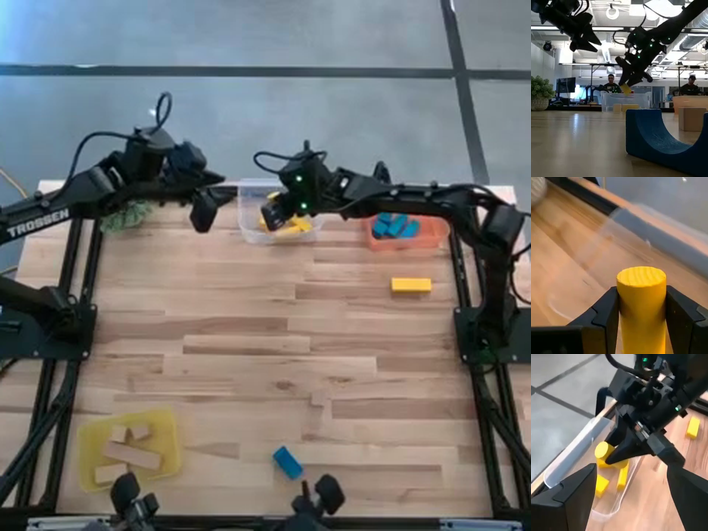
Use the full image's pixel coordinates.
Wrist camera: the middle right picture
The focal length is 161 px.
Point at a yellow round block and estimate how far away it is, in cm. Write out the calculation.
Pixel: (640, 300)
Edge pixels: (620, 310), (664, 309)
Size in pixels = √((664 - 620)² + (310 - 309)²) = 44 px
Real size ≈ 2.5 cm
Depth = focal length · real size / size in pixels = 161 · 2.5 / 44 = 9.1 cm
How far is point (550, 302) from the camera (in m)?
0.25
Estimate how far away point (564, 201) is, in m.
0.34
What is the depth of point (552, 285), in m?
0.26
